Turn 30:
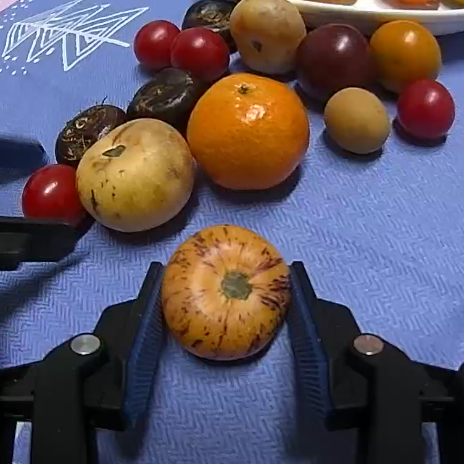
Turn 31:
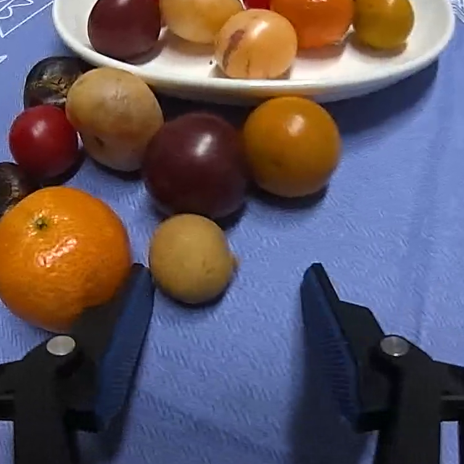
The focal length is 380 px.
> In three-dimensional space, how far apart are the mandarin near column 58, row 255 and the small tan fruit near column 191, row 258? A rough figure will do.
4cm
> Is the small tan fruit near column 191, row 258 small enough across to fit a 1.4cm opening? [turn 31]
no
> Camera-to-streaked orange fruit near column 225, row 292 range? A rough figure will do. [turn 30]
10cm
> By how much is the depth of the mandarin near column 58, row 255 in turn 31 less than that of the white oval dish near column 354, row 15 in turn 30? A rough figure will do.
8cm
